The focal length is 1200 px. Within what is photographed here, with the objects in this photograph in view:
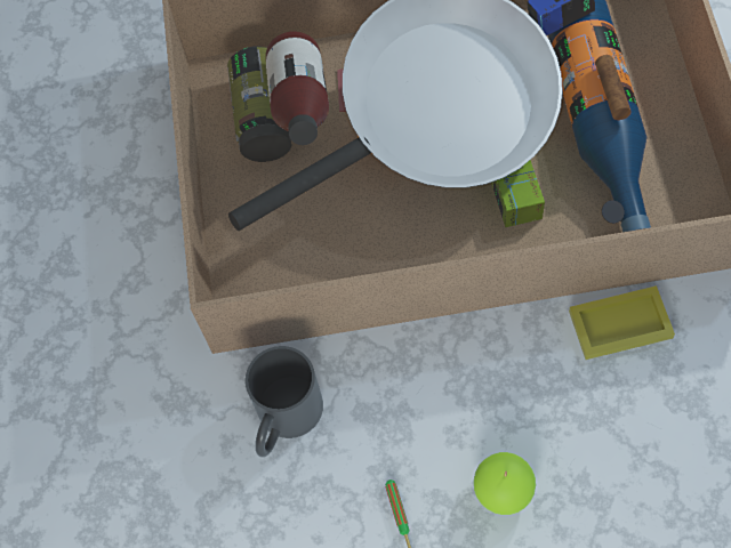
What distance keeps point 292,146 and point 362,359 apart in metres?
0.282

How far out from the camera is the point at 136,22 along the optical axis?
1.509 m

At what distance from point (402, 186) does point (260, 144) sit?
0.554 feet

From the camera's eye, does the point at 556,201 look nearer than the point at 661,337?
No

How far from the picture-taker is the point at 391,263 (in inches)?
52.50

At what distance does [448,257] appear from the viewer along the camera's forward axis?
4.368 feet

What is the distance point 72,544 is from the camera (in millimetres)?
1223

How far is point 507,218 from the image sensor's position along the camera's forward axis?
1324mm

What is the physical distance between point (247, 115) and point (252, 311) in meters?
0.257

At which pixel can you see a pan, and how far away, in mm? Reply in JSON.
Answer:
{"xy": [439, 97], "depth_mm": 1344}

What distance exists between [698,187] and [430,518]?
0.484 metres

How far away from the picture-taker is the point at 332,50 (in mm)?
1465

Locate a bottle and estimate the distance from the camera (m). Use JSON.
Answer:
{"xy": [297, 86], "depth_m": 1.269}

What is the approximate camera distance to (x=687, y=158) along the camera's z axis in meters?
1.365

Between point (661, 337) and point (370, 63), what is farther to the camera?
point (370, 63)

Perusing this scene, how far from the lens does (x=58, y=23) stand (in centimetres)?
151.7

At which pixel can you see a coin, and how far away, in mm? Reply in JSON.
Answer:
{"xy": [612, 211], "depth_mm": 1284}

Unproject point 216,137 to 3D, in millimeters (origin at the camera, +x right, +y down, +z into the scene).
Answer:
(-177, -162, 1422)

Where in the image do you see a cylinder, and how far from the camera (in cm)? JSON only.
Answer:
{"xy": [612, 87], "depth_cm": 129.4}

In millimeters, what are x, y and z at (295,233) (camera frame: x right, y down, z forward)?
(-80, -46, 1358)

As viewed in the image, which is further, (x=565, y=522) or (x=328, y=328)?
(x=328, y=328)
